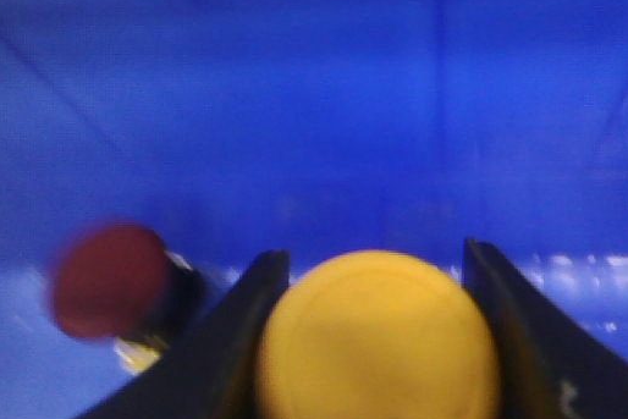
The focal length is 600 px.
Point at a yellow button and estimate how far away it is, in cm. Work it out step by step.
Pixel: (378, 346)
Edge pixels: (262, 342), (492, 342)
Apparent size = 492 - 262 = 230 px
True size ≈ 3.5 cm
Distance from the camera = focal length · true size / apparent size = 600 · 3.5 / 230 = 9.1 cm
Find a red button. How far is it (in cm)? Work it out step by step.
Pixel: (109, 282)
Edge pixels: (53, 280), (167, 280)
Apparent size = 167 - 53 = 114 px
True size ≈ 3.5 cm
Distance from the camera = focal length · true size / apparent size = 600 · 3.5 / 114 = 18.4 cm
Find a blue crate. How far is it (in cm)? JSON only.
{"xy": [411, 62], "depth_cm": 19.5}
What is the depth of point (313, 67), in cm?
19.8
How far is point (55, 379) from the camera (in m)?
0.235
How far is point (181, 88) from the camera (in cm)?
21.0
